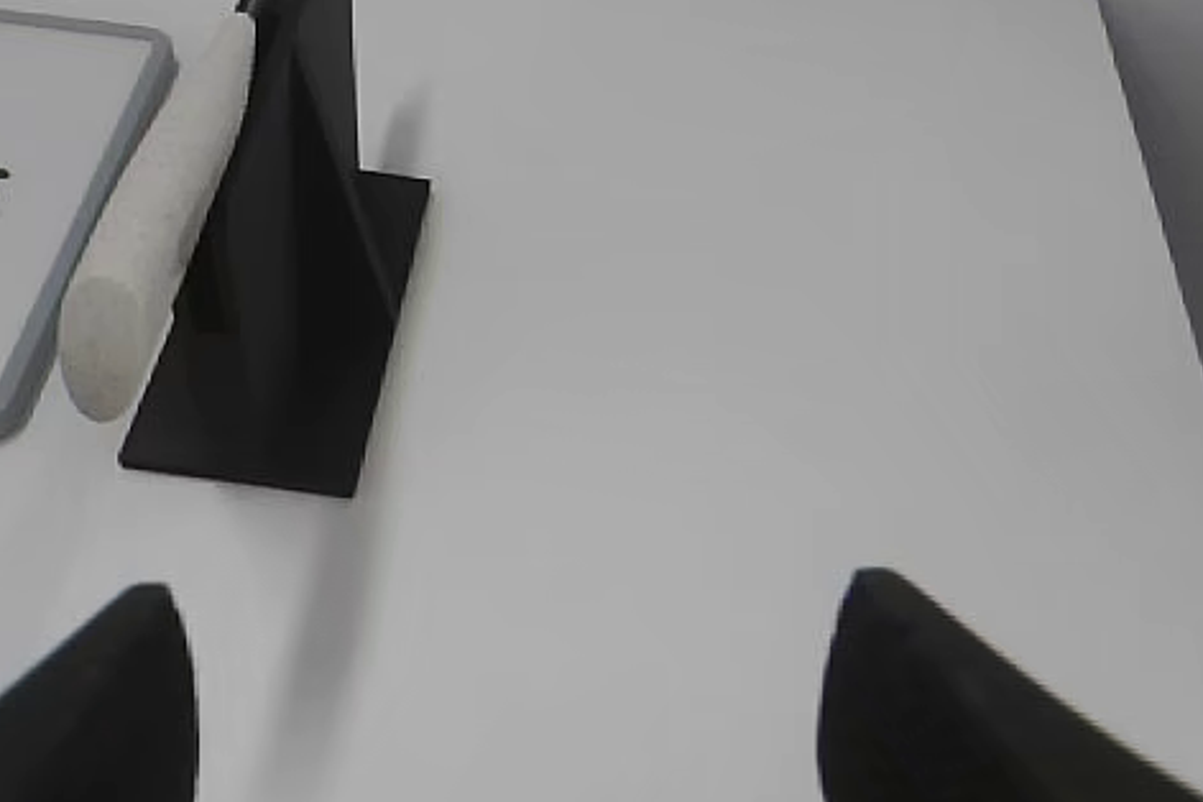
1. Estimate depth: the pale knife handle. Measure in inches. Just the number.
10.4
2. I'm wondering whether the pale knife handle is less wide than 1.7 inches. (yes/no)
Yes
